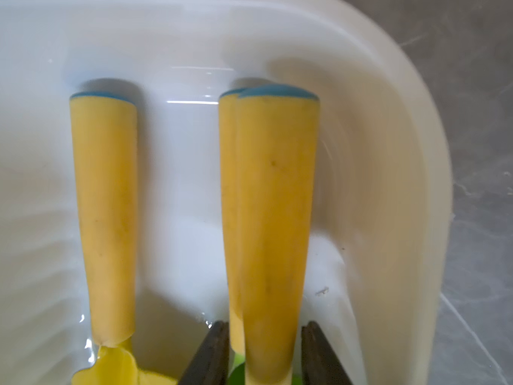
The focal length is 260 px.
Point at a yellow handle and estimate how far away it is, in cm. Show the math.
Position in the image: (103, 115)
Edges: (102, 93), (119, 343)
Span in pixels = sqrt((119 - 102)^2 + (343 - 93)^2) = 251 px
Physical span: about 10.2 cm
Depth = focal length * physical span / span in pixels = 260 * 10.2 / 251 = 10.6 cm
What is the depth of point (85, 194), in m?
0.11
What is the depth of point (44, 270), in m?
0.12
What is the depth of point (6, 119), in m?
0.10
